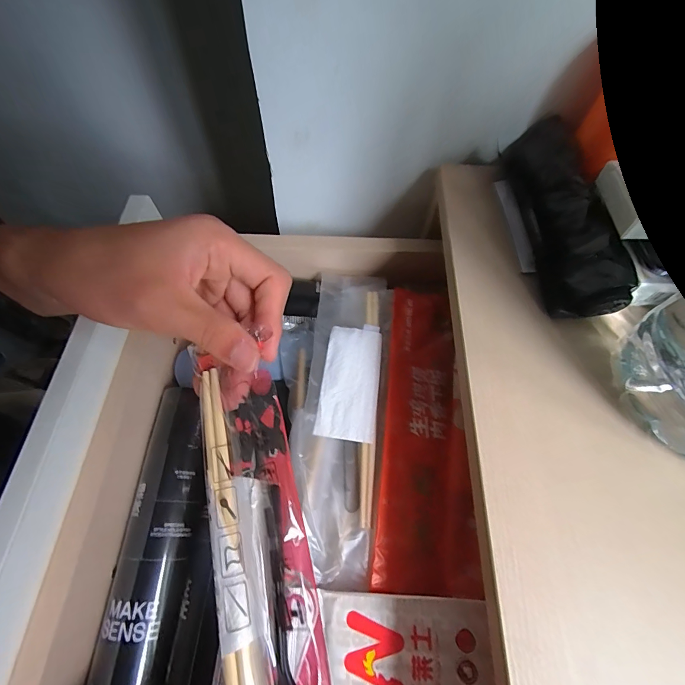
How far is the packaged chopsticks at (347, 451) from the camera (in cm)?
28.1
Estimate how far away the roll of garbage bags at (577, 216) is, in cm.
24.8
